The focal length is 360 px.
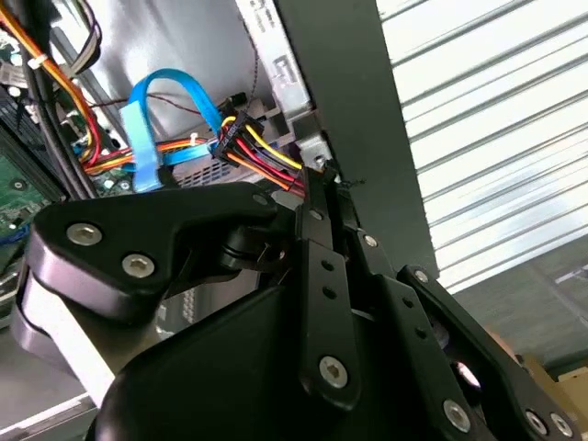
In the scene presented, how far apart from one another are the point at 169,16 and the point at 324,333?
0.283 metres

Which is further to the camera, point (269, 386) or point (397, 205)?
point (397, 205)

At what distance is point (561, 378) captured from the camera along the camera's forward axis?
2046mm

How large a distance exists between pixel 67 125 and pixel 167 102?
0.078 m

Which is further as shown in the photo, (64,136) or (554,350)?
(554,350)

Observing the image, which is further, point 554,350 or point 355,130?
point 554,350

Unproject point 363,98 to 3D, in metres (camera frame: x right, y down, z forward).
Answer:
(0.030, -0.051, 0.155)

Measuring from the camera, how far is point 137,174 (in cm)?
12.1

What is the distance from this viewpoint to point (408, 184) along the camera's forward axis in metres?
0.183

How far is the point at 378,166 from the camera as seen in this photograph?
0.175 meters

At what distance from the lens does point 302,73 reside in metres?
0.148

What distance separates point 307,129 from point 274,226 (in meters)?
0.066

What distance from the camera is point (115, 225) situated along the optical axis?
75mm

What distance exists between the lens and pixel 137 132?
0.419 feet

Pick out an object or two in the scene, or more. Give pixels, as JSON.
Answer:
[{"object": "looped blue data cable", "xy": [144, 121]}]

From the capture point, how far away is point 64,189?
12.09 inches

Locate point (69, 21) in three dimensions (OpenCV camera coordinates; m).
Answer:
(-0.162, -0.143, 0.261)

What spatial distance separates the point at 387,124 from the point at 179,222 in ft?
0.369
